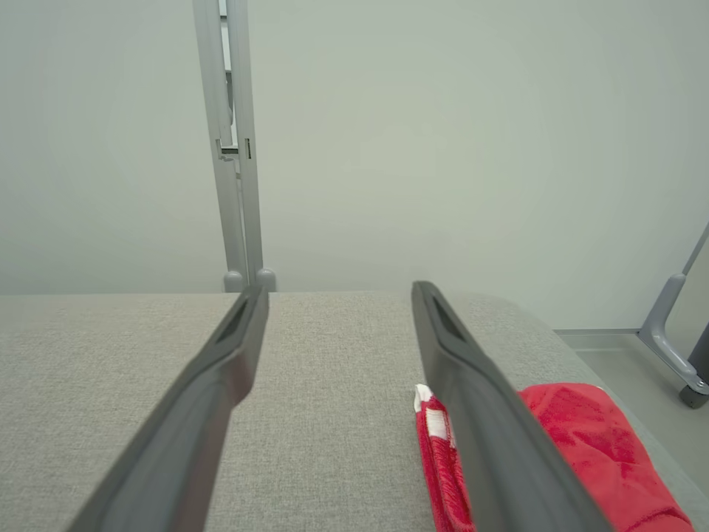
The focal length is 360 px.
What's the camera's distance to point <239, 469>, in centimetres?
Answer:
24.3 cm
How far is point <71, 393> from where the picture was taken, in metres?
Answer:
0.278 m
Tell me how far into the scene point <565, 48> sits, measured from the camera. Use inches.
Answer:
24.6 in
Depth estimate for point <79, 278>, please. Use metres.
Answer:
0.698 m
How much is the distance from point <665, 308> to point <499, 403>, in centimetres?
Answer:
109.7 cm
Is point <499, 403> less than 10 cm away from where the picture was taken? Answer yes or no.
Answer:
yes
